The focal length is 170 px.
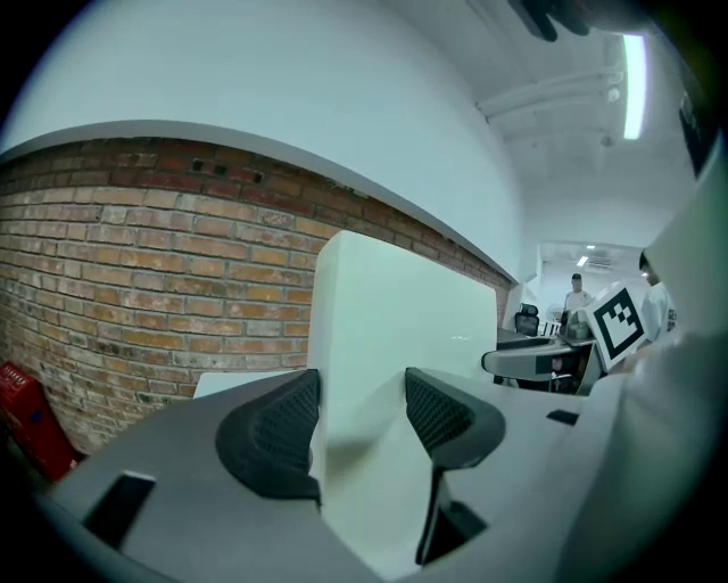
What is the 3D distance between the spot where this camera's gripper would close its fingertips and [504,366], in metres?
0.151

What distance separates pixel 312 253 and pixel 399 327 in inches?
20.55

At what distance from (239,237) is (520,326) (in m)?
3.083

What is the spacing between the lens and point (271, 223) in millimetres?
481

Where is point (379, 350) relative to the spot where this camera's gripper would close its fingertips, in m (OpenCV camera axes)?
(0.002, -0.017, -0.012)

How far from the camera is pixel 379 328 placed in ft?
0.327

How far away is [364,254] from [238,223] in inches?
20.53

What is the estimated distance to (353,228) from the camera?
2.077 ft

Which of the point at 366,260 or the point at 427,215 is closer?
the point at 366,260

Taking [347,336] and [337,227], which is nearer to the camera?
[347,336]

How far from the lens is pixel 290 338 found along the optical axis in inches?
22.13

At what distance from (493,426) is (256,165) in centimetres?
68.1

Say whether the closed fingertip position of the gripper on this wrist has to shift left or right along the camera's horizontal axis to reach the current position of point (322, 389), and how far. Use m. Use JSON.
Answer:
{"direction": "left", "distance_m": 0.030}

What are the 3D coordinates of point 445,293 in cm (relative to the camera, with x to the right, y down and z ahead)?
(6.5, 0.3, 12.7)

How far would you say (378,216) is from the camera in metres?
0.686

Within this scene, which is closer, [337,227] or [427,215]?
[337,227]

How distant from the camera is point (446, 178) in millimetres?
693

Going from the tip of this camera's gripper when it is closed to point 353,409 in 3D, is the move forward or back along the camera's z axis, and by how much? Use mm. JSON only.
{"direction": "back", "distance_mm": 23}

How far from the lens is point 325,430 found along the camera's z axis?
8.1cm

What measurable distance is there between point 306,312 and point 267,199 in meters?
0.392

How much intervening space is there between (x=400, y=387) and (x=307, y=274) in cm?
52.4

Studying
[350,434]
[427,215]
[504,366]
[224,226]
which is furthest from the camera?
[427,215]

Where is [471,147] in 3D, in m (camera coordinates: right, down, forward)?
(0.716, -0.929, 0.820)

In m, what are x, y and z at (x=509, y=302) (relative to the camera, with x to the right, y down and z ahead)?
(2.144, 0.188, 2.058)

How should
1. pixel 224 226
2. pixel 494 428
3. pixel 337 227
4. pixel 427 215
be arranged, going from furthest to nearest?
pixel 427 215
pixel 337 227
pixel 224 226
pixel 494 428

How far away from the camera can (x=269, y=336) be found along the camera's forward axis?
0.521 metres

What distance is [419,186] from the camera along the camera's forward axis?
23.65 inches
